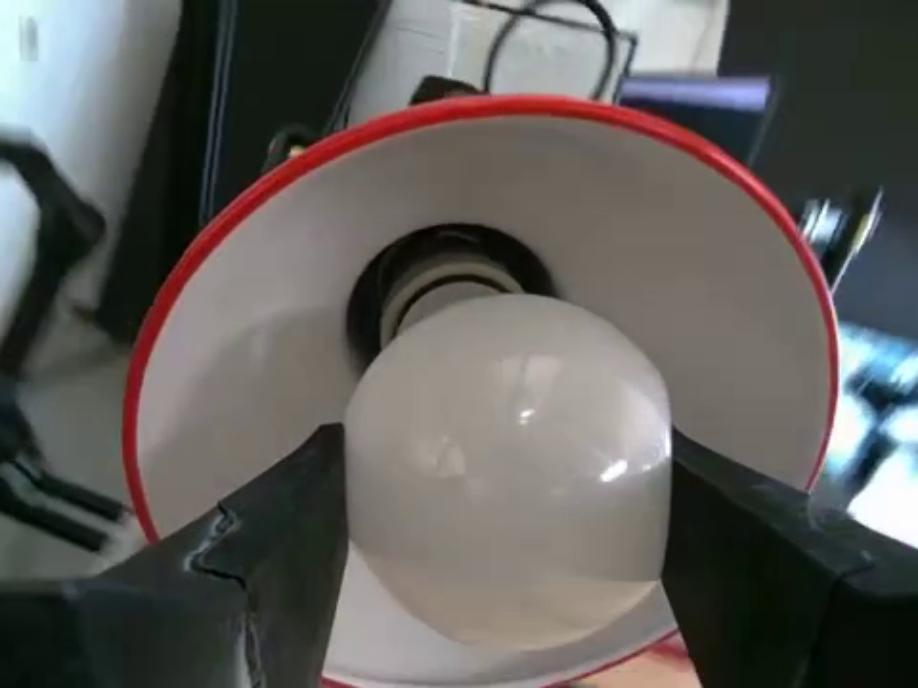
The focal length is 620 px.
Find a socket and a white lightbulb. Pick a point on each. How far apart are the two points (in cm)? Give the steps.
Socket: pixel (437, 266), depth ≈ 13.2 cm
White lightbulb: pixel (505, 480), depth ≈ 9.0 cm
Difference across the image ≈ 3.8 cm
Depth difference = 13.2 − 9.0 = 4.2 cm
Distance = √(difference across the image² + depth difference²) = √(3.8² + 4.2²) = 5.7 cm
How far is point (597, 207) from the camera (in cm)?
12.7
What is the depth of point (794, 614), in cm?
6.4
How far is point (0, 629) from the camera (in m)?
0.035
